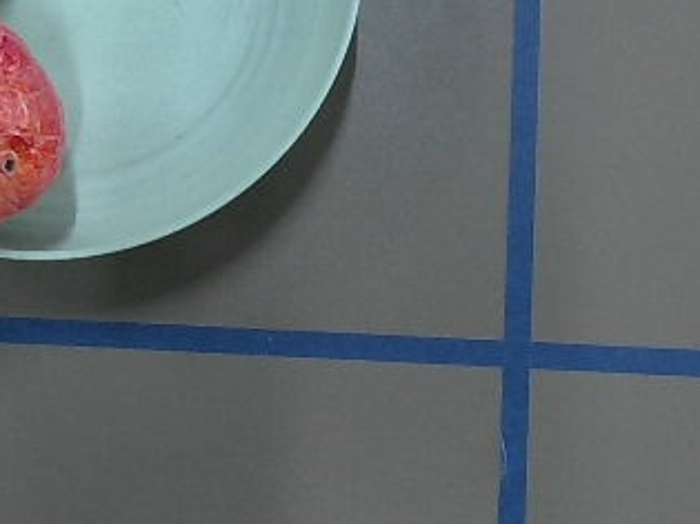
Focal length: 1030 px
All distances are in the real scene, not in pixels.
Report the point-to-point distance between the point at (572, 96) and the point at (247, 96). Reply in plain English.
The straight-line distance between the point at (572, 96) and the point at (247, 96) is 5.0 inches.
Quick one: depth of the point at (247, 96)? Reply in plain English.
The camera is separated from the point at (247, 96) by 15.6 inches.
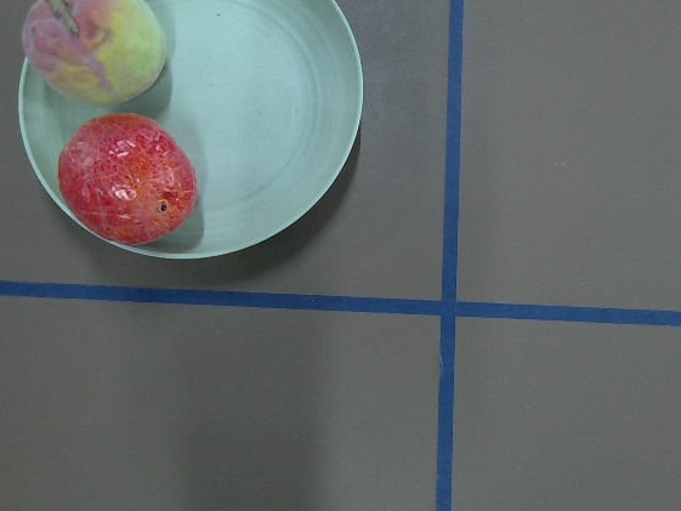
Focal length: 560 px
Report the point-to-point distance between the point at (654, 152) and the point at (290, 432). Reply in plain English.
The straight-line distance between the point at (654, 152) and the point at (290, 432) is 12.7 inches.
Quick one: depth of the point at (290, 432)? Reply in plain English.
The camera is separated from the point at (290, 432) by 14.8 inches.
